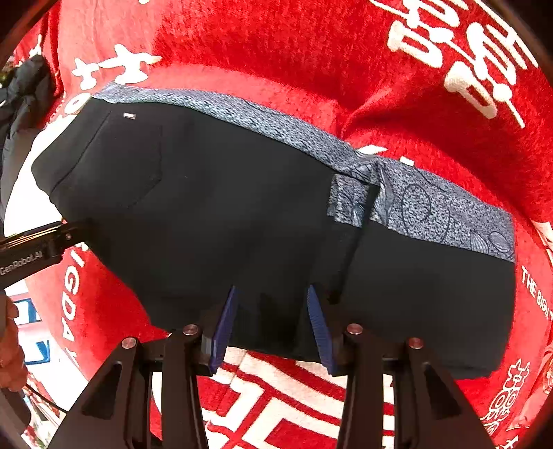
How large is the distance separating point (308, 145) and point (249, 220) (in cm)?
7.6

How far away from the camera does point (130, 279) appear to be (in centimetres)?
13.0

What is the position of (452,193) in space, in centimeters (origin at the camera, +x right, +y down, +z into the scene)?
(14.4, -3.1, 12.1)

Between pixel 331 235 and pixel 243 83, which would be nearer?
pixel 331 235

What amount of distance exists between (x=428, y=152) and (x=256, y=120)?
184 mm

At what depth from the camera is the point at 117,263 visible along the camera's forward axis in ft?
0.432

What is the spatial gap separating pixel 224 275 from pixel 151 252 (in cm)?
5.7

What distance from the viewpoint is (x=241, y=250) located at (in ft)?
0.459

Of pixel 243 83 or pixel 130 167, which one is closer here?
pixel 130 167

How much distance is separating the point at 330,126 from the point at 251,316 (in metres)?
0.187

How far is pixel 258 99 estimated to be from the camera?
19.5 cm

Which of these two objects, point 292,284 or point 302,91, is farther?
point 302,91

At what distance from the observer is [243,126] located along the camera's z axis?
155mm

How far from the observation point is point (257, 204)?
14.5 cm

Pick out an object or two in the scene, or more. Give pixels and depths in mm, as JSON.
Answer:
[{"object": "patterned grey-blue waistband", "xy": [432, 210], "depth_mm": 116}]

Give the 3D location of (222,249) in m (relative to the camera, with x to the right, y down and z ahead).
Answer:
(-0.034, 0.012, 0.139)

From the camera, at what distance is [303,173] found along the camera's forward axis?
153 mm

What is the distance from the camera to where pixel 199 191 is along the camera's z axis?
0.473 feet
